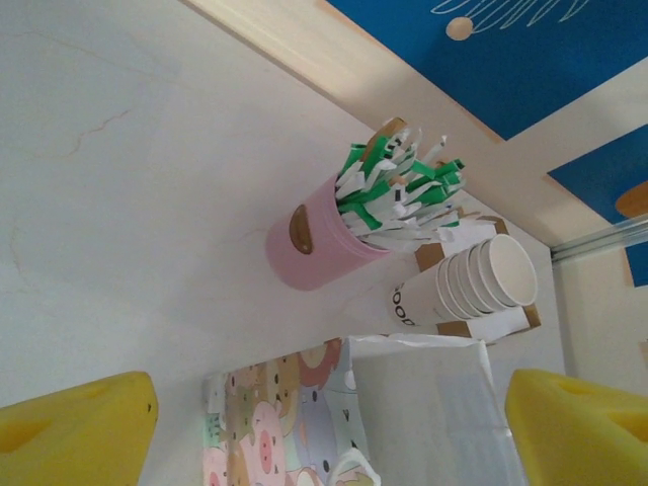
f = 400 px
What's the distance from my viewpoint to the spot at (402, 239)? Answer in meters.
Looks like 0.356 m.
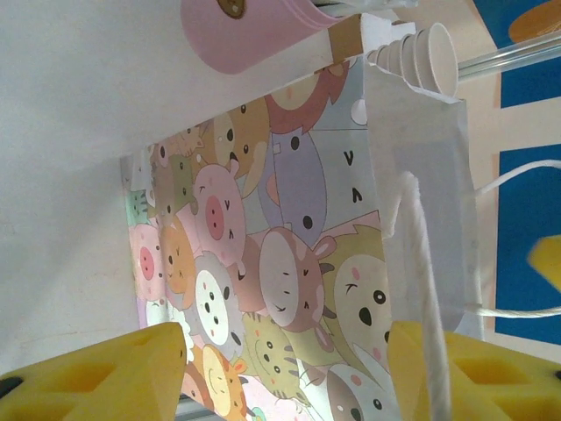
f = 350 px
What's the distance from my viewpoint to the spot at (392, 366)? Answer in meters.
Looks like 0.091 m.
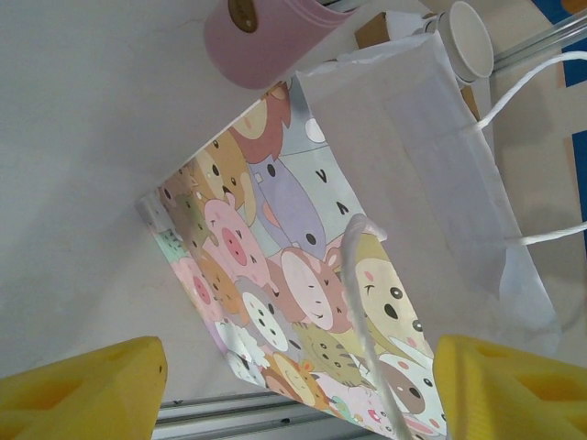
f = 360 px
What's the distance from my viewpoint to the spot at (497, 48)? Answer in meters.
Looks like 0.874 m.
